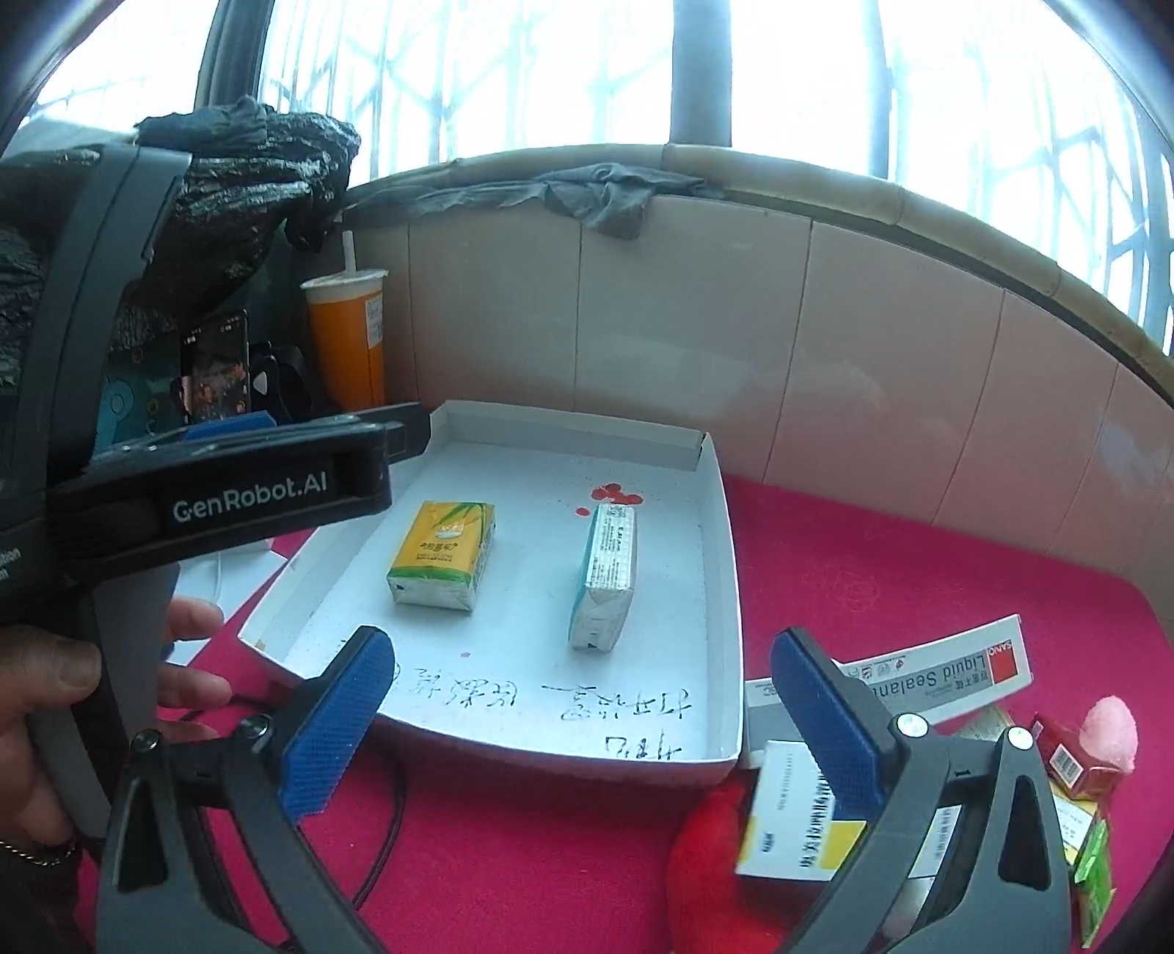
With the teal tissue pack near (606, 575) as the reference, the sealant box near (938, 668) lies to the right in the picture.
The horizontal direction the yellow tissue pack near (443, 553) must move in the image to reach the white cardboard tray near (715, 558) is right.
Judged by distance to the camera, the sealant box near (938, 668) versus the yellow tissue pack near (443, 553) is closer.
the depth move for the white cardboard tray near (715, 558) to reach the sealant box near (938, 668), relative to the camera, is closer
